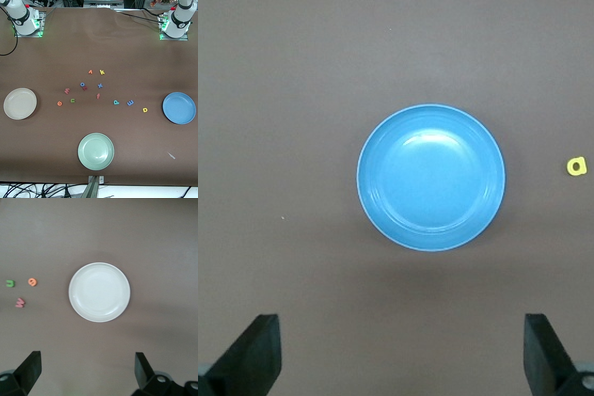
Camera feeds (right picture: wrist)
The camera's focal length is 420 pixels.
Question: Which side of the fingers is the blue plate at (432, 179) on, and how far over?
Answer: right 1.3 cm

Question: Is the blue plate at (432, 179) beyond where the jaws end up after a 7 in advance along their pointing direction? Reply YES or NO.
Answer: YES

